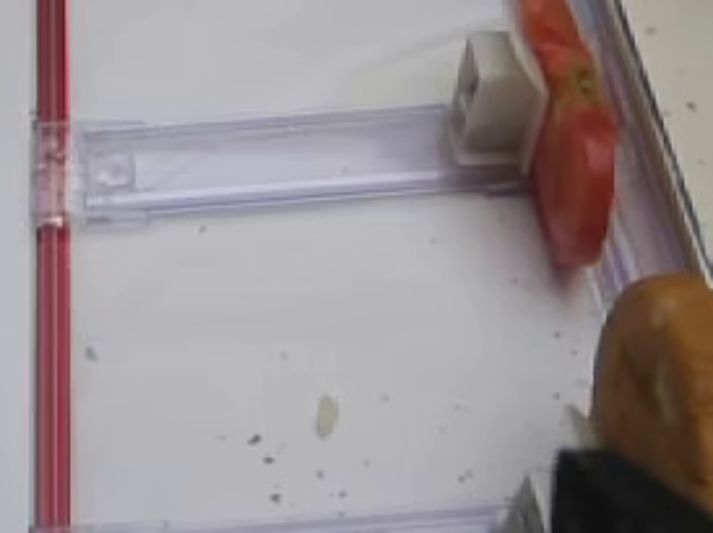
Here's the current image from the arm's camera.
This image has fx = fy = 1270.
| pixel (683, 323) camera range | 10.2 inches |
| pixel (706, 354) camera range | 10.1 inches |
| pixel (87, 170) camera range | 13.9 inches |
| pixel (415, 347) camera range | 13.2 inches |
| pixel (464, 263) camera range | 13.7 inches |
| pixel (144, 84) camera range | 14.5 inches |
